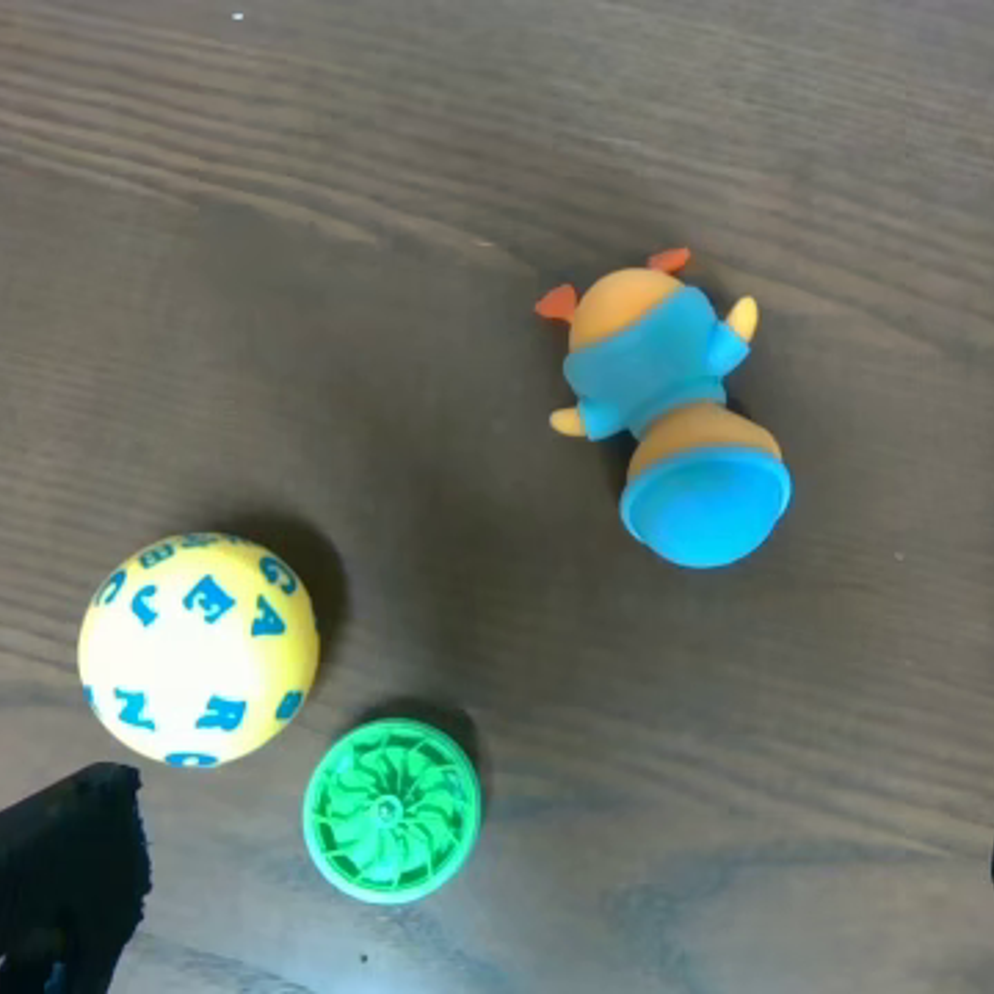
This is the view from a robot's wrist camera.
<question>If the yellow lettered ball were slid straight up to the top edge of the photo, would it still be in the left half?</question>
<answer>yes</answer>
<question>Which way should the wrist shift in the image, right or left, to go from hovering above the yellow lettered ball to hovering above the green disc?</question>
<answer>right</answer>
